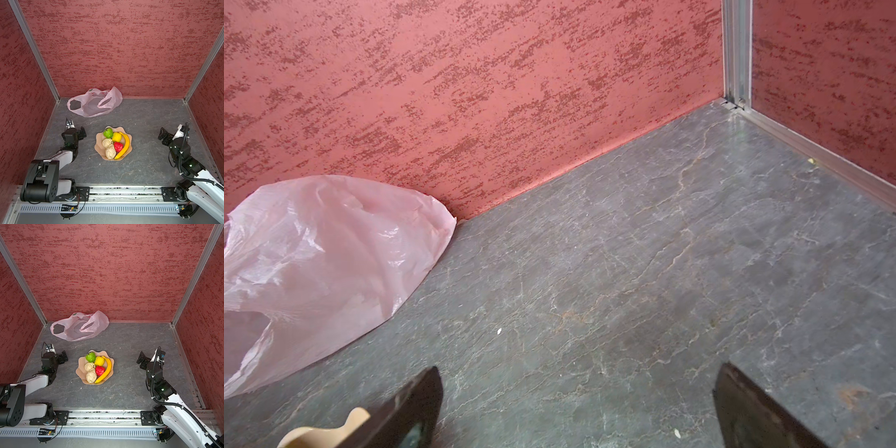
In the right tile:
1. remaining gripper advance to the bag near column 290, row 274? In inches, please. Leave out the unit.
8.3
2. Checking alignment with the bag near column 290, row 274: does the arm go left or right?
left
